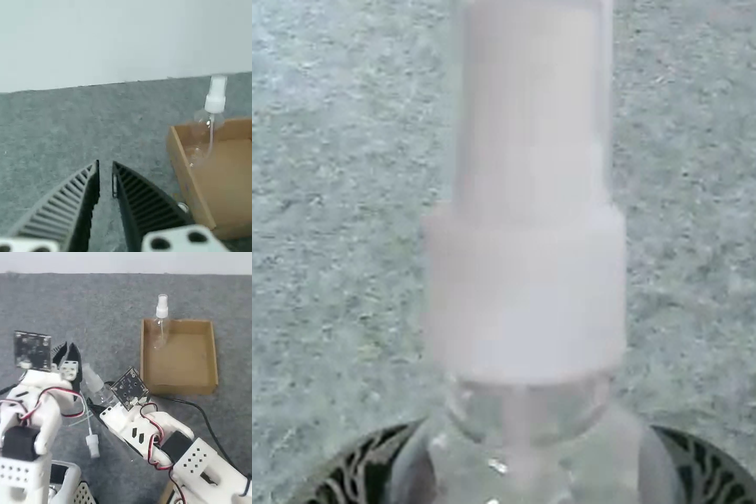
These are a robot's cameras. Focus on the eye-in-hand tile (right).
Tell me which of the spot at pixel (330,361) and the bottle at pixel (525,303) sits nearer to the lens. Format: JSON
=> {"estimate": "bottle at pixel (525,303)"}
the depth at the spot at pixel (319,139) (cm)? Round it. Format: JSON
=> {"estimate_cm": 36}
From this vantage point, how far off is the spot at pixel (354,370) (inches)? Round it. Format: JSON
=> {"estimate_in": 11}
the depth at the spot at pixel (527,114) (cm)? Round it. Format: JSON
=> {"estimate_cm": 10}
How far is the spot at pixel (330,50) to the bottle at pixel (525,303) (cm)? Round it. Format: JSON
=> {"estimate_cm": 32}
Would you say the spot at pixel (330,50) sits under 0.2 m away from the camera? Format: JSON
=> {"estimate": false}
